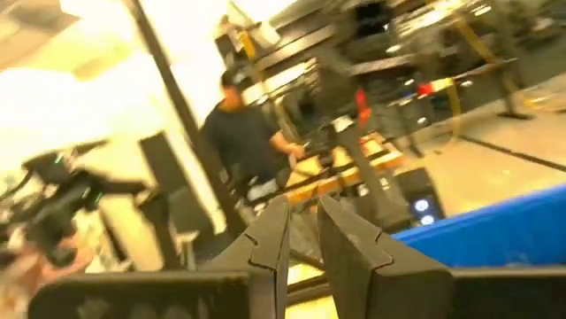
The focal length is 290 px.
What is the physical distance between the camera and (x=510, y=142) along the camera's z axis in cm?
372.4

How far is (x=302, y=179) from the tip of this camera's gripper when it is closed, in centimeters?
208.8

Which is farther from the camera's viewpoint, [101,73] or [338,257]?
[101,73]

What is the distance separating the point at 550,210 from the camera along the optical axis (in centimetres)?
42.9

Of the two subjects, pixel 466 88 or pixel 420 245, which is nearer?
pixel 420 245

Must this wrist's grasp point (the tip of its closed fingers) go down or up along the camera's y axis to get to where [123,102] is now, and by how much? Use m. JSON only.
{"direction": "up", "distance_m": 0.786}

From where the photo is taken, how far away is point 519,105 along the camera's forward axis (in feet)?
15.52

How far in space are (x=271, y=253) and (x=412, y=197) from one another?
263.9 cm

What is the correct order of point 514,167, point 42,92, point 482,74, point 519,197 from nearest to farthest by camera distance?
point 519,197
point 514,167
point 42,92
point 482,74

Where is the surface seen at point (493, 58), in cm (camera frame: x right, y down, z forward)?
(344.2, -164.0, 463.8)

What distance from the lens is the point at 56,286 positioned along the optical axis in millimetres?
35

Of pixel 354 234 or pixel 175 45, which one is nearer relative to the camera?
pixel 354 234

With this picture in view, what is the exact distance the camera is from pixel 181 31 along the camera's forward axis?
3.90 metres

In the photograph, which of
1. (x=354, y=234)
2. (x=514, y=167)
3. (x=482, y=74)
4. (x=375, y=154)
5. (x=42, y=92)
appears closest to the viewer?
(x=354, y=234)

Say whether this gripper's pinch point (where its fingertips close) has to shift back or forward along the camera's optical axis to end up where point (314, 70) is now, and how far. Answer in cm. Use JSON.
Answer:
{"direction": "forward", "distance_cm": 26.2}

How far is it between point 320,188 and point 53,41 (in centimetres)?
401.1

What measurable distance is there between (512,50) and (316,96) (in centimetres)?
581.5

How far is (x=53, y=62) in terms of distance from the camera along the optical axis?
3702 millimetres

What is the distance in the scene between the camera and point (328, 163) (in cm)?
177.3

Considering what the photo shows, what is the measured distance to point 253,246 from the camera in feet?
0.22

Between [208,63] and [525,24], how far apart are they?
487.3 centimetres

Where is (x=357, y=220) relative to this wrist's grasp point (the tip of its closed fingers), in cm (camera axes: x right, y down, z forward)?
(1.2, -0.1, -2.5)

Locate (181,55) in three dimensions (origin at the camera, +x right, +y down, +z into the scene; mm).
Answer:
(-1355, -1434, 3945)

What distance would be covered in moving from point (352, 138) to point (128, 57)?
3.99m

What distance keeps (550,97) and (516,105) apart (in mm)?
484

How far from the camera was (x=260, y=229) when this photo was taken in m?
0.08

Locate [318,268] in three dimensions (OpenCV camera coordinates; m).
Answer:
(0.100, 0.284, 0.762)
